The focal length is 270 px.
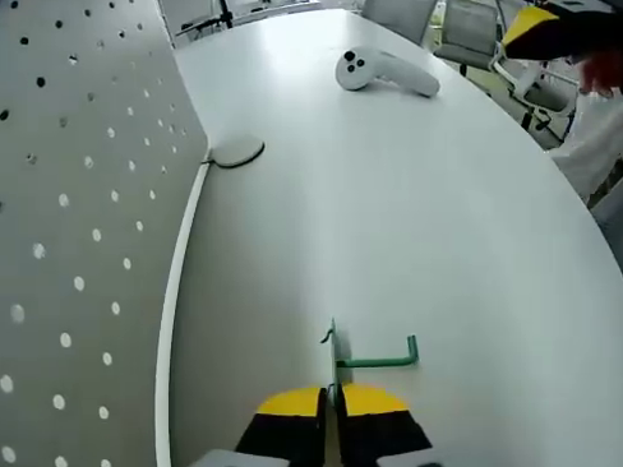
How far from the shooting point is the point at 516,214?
6.32 inches

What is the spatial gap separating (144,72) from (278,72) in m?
0.311

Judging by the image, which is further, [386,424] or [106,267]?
[106,267]

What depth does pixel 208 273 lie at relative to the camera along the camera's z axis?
16.8 cm

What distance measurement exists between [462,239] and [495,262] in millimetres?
27

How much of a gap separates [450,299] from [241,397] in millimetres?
125

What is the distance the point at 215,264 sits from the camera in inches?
6.78

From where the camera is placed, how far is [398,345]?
0.405 ft

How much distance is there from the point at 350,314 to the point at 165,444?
133 millimetres

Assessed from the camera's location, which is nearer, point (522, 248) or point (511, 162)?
point (522, 248)

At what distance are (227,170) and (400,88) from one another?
0.239 m

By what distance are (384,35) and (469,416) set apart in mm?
764

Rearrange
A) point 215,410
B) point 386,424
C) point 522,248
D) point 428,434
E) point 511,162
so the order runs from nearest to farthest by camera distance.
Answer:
1. point 386,424
2. point 428,434
3. point 215,410
4. point 522,248
5. point 511,162

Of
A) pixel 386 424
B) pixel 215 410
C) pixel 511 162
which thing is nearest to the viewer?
pixel 386 424

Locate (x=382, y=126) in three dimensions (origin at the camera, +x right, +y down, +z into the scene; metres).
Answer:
(0.067, -0.105, 0.244)

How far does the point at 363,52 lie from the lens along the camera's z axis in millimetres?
277

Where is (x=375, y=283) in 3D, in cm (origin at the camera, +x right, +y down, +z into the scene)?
(3.6, 2.8, 14.7)

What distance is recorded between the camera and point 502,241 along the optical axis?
0.149 meters

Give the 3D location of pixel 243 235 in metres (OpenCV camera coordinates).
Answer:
(-0.047, 0.001, 0.183)

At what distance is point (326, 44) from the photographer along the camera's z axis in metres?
0.504

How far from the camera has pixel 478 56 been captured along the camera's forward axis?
137.3 centimetres

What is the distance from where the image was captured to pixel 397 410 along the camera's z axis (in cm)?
6.9

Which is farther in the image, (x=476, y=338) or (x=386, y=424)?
(x=476, y=338)
